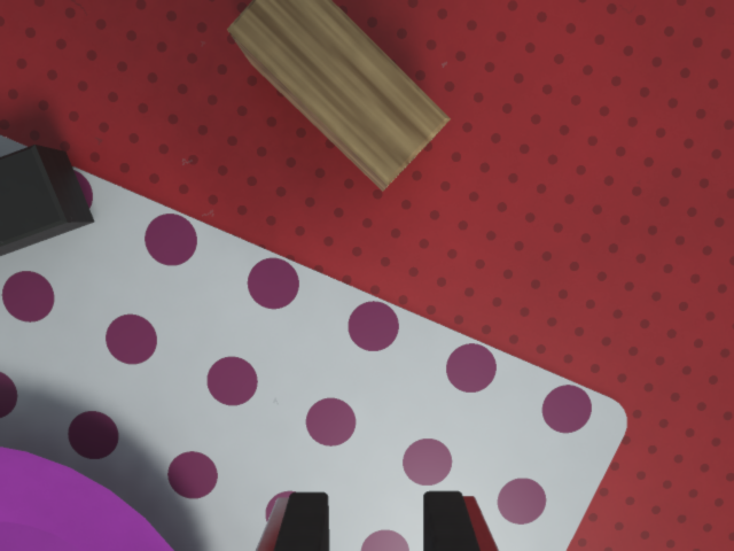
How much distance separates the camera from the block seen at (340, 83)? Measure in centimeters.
About 15.3 centimeters.
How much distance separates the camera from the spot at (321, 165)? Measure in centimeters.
About 19.2 centimeters.
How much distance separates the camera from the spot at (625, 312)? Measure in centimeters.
About 20.0 centimeters.
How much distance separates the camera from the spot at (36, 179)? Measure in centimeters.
About 17.1 centimeters.
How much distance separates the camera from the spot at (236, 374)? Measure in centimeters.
About 20.0 centimeters.
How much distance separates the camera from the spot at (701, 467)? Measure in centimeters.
About 20.7 centimeters.
